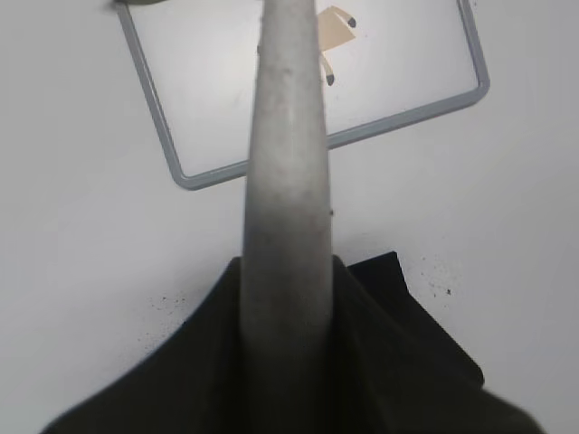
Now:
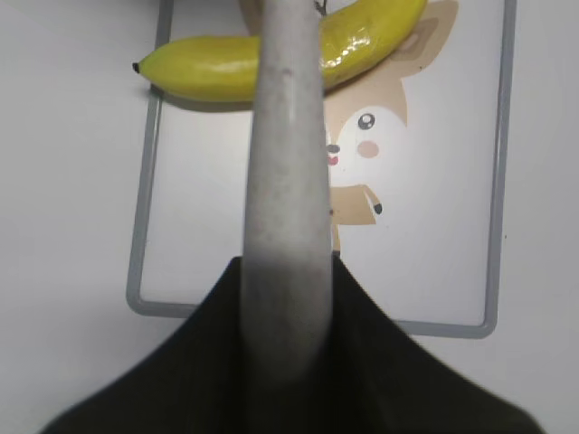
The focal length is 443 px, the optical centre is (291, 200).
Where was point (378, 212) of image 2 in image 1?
[353, 25]
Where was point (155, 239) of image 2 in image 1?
[176, 124]
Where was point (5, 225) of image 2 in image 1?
[53, 160]
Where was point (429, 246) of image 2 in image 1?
[409, 37]
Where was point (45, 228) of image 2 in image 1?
[85, 150]
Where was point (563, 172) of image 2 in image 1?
out of view
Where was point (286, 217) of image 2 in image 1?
moved
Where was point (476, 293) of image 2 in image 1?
[463, 62]
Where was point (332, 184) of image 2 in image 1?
hidden
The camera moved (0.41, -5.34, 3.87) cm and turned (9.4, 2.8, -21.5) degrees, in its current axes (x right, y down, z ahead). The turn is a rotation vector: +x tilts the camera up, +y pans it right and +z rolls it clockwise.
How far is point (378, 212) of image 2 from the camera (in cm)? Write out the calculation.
Match in image 1: (353, 25)
Lens distortion: small
Without the rotation = (353, 25) rotated by (-9.4, -2.8, 21.5) degrees = (373, 133)
Shift in y = 133 - 212 = -79 px
Pixels from centre = 133 - 200 = -67 px
Depth = (focal length * move down - pixels from centre * move ahead) / shift = (443 * (-5.34) - (-67) * 3.87) / (-79) = (-2365.62 - (-259.29)) / (-79) = -2106.33 / (-79) = 26.7 cm
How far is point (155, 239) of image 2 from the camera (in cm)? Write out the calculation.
Match in image 1: (176, 124)
Lens distortion: small
Without the rotation = (176, 124) rotated by (-9.4, -2.8, 21.5) degrees = (178, 155)
Shift in y = 155 - 239 = -84 px
Pixels from centre = 155 - 200 = -45 px
Depth = (focal length * move down - pixels from centre * move ahead) / shift = (443 * (-5.34) - (-45) * 3.87) / (-84) = (-2365.62 - (-174.15)) / (-84) = -2191.47 / (-84) = 26.1 cm
